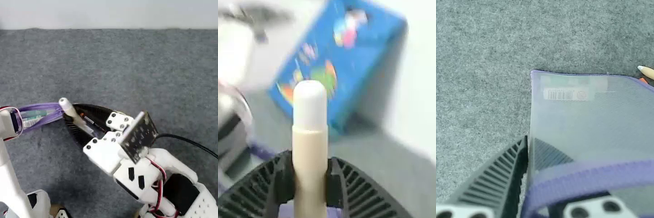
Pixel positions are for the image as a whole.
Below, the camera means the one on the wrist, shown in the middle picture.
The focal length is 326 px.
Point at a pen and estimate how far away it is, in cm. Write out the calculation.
Location: (310, 137)
Opposite edges: (295, 177), (324, 177)
Span in the image = 324 − 295 = 29 px
Actual span ≈ 1.2 cm
Depth = focal length × actual span ÷ span in the image = 326 × 1.2 ÷ 29 = 13.5 cm
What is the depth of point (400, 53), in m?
0.592
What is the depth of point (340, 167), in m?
0.124
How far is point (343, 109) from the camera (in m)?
0.578
